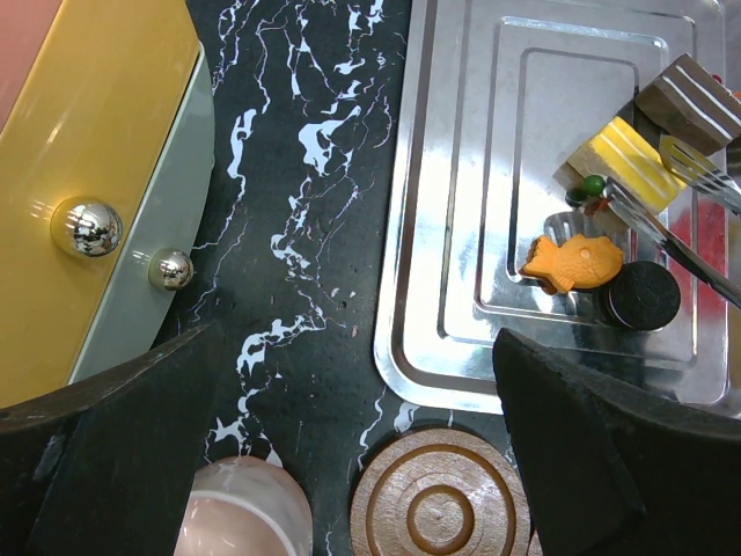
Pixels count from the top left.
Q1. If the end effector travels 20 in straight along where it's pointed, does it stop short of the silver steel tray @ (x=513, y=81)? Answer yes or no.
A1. No

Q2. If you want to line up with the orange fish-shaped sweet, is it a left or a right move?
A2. right

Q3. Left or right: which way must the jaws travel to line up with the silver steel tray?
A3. right

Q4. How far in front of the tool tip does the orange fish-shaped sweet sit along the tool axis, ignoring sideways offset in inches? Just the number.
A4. 4.6

